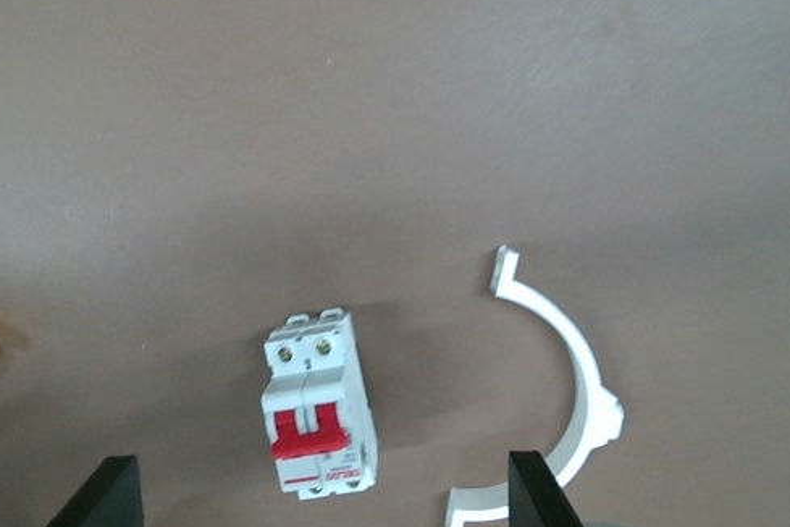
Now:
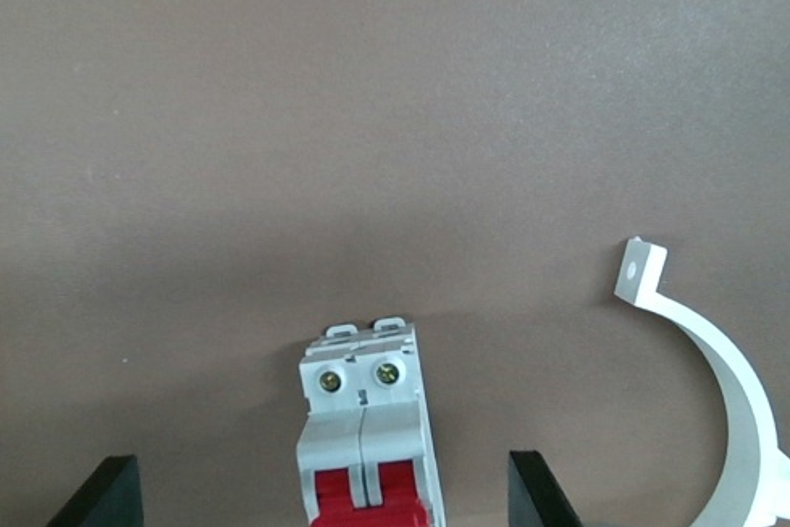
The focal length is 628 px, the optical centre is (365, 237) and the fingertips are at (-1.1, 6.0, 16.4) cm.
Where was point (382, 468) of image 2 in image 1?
[317, 408]
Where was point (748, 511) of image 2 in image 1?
[581, 436]
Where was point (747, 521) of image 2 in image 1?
[580, 443]
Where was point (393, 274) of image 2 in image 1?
[333, 277]
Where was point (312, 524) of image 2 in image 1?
[273, 445]
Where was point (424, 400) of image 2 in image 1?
[356, 366]
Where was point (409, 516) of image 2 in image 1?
[335, 437]
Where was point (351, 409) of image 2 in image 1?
[300, 372]
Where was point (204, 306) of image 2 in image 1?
[198, 305]
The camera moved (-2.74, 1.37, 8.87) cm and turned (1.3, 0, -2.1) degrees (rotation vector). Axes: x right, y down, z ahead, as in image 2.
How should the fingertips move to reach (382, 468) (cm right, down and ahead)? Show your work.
Match in image 1: (317, 408)
Lens distortion: small
Without the rotation = (317, 408) rotated by (-1.3, 0, 2.1) degrees = (310, 422)
Disparity in x = 310 - 382 = -72 px
Pixels from centre = 310 - 365 = -55 px
Depth = (focal length · move right - pixels from centre · move ahead) / disparity = (628 · (-2.74) - (-55) · 8.87) / (-72) = (-1720.72 - (-487.85)) / (-72) = -1232.87 / (-72) = 17.1 cm
Right of the camera = (x - centre x) · depth / focal length = (382 - 365) · 17.1 / 628 = 0.5 cm
Down from the camera = (y - centre y) · depth / focal length = (468 - 237) · 17.1 / 628 = 6.3 cm
From the fingertips = (right, down, depth) - fingertips = (0.5, 6.3, 17.1) - (-1.1, 6.0, 16.4) = (1.6, 0.3, 0.7) cm
Would the fingertips close on that exact spot? maybe
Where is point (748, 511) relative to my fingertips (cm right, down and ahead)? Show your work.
Match in image 1: (581, 436)
Lens distortion: small
Without the rotation = (581, 436) rotated by (-1.3, 0, 2.1) degrees = (575, 460)
Disparity in x = 575 - 748 = -173 px
Pixels from centre = 575 - 365 = 210 px
Depth = (focal length · move right - pixels from centre · move ahead) / disparity = (628 · (-2.74) - 210 · 8.87) / (-173) = (-1720.72 - 1862.7) / (-173) = -3583.42 / (-173) = 20.7 cm
Right of the camera ≈ 12.8 cm
Down from the camera ≈ 9.2 cm
From the fingertips = (right, down, depth) - fingertips = (12.8, 9.2, 20.7) - (-1.1, 6.0, 16.4) = (13.9, 3.2, 4.3) cm
Would the fingertips close on that exact spot? no
